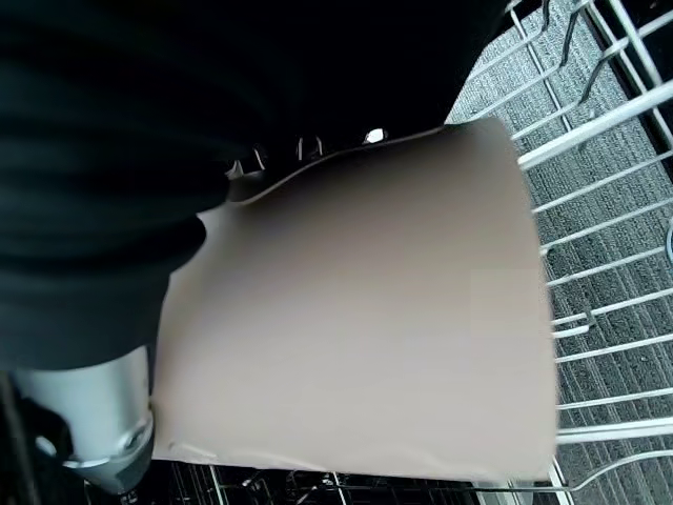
### Guess how far the spot at (352, 255) is from the lens.
a) 8.0 cm b) 5.6 cm c) 4.0 cm d) 2.8 cm
a)

### the spot at (501, 396) vs the spot at (380, 152), which is further away
a) the spot at (380, 152) b) the spot at (501, 396)
a)

### Tell me the distance from the viewpoint to the spot at (411, 462).
a) 21.6 cm b) 7.9 cm c) 35.6 cm d) 13.1 cm
b)

### How far does the camera sit from the spot at (508, 370)?
a) 11.6 cm b) 6.8 cm
b)

### how about the spot at (398, 345), is it farther than 11 cm from the camera
a) Yes b) No
b)

